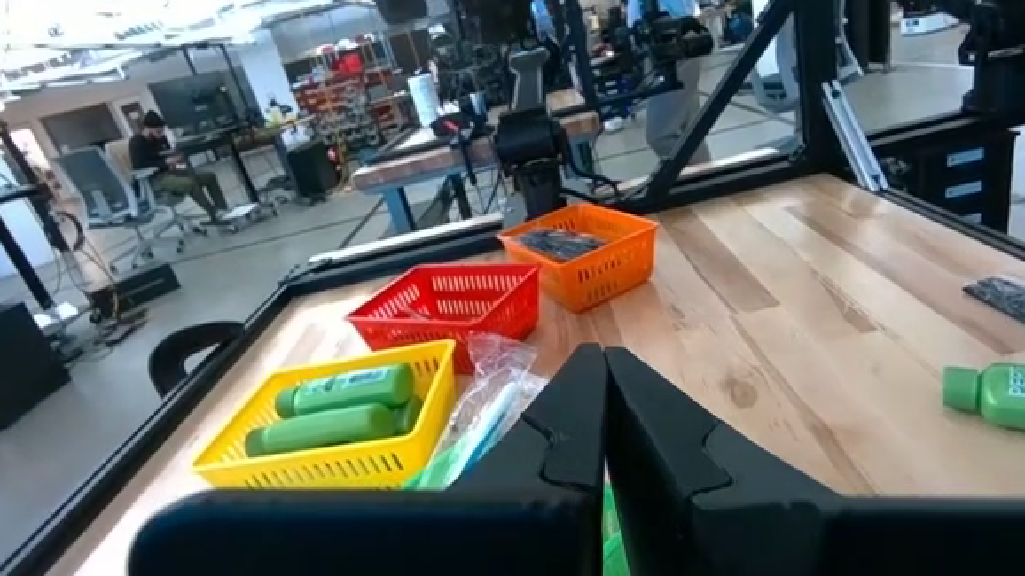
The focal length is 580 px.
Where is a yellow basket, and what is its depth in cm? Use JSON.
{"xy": [378, 463], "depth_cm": 33.8}
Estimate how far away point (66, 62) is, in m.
3.863
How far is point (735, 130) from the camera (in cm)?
353.9
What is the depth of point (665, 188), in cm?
73.9
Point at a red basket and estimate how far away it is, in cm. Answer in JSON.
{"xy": [449, 302], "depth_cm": 58.0}
